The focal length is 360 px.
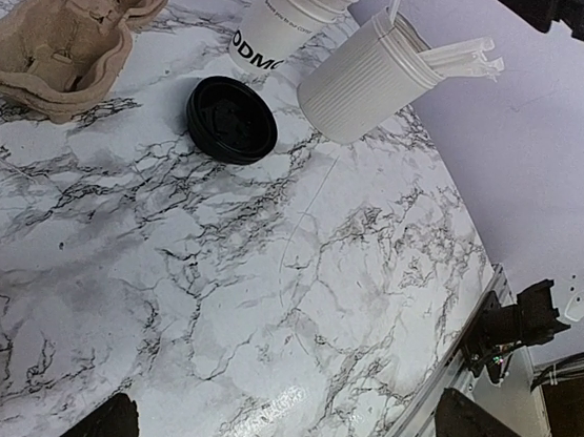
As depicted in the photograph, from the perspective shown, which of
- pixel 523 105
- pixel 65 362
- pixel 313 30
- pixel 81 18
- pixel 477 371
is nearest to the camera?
pixel 65 362

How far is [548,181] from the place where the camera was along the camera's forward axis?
22.62 inches

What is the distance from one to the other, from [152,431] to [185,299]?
9.7 cm

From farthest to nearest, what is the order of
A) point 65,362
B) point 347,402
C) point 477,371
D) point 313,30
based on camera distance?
point 477,371
point 313,30
point 347,402
point 65,362

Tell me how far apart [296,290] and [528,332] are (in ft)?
1.237

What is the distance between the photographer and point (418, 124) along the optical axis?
0.649 metres

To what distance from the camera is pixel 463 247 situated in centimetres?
56.9

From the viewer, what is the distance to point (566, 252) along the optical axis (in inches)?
22.51

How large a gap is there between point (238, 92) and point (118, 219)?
170mm

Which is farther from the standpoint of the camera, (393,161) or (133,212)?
(393,161)

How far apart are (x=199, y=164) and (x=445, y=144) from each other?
595 millimetres

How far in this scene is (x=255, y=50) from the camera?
0.361 m

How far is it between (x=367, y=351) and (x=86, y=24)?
1.277 feet

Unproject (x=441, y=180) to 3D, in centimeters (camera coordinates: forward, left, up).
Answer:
(61.1, -27.4, 7.2)

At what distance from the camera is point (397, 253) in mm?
428

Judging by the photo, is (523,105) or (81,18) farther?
(523,105)

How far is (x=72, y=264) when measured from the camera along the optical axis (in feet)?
0.664

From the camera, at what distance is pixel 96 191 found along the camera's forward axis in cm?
23.1

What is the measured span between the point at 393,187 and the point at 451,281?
0.172m

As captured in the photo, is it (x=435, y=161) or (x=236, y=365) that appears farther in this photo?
(x=435, y=161)

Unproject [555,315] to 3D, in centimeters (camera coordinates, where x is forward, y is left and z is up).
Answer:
(38.8, -36.7, -13.1)

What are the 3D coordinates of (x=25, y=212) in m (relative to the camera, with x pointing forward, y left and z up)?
(0.193, 0.179, 0.006)

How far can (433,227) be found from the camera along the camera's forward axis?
51.7 centimetres
